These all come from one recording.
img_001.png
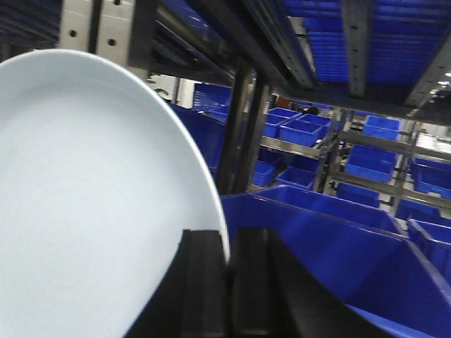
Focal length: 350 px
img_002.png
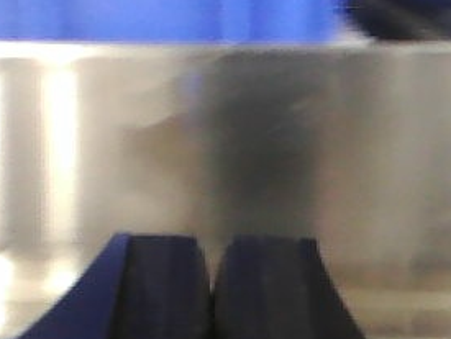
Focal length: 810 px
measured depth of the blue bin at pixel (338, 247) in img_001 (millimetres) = 722
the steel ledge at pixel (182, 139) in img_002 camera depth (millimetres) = 256
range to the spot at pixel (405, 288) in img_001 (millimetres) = 549
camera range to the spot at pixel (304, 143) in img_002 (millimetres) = 249
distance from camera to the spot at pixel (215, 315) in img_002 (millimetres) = 98
